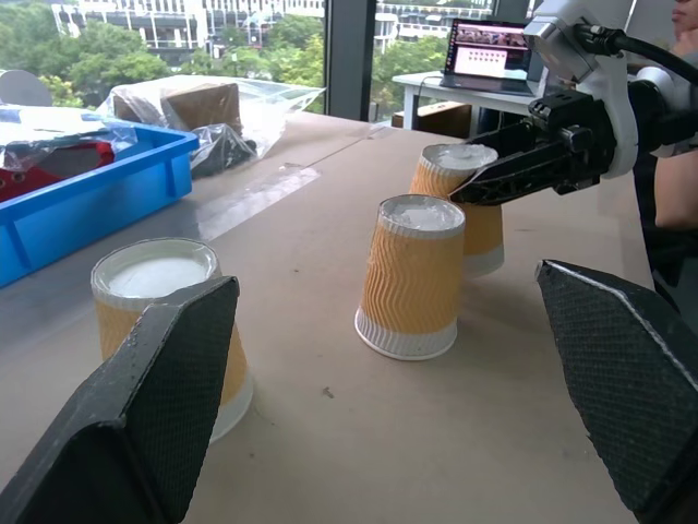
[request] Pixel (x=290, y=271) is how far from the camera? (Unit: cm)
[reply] 34.6
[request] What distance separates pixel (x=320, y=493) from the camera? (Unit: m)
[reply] 0.186
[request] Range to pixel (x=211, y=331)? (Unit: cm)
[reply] 8.3
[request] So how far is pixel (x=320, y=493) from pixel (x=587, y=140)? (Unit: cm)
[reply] 23.5
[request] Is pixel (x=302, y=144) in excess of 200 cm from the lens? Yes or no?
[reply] No.
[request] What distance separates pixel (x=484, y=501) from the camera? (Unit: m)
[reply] 0.187
